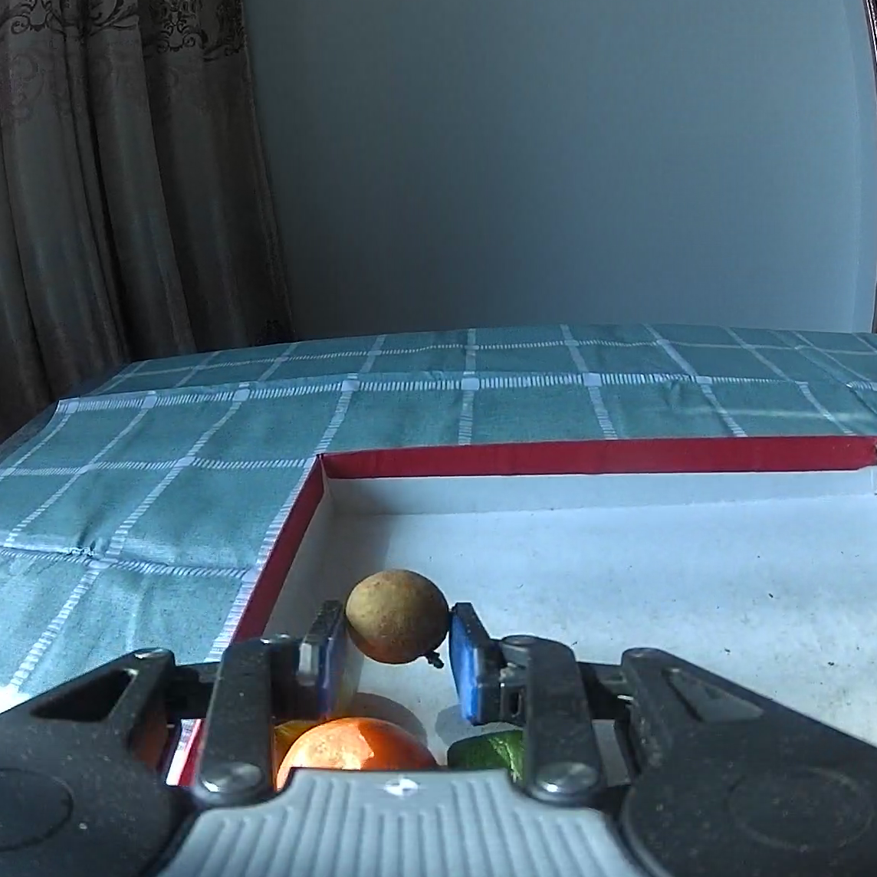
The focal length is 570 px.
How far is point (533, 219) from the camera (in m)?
1.006
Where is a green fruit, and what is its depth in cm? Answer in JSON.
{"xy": [493, 750], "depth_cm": 13.1}
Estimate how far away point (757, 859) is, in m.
0.040
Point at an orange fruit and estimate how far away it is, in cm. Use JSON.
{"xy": [351, 744], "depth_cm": 13.4}
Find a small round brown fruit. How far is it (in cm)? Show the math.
Pixel: (397, 615)
Edge pixels: (395, 665), (398, 570)
Apparent span = √((398 − 395)² + (665 − 570)²) = 95 px
Actual span ≈ 2.4 cm
Distance from the camera = focal length × actual span / apparent span = 570 × 2.4 / 95 = 14.4 cm
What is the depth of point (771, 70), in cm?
66.3
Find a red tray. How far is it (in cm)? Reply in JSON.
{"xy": [600, 454], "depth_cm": 25.9}
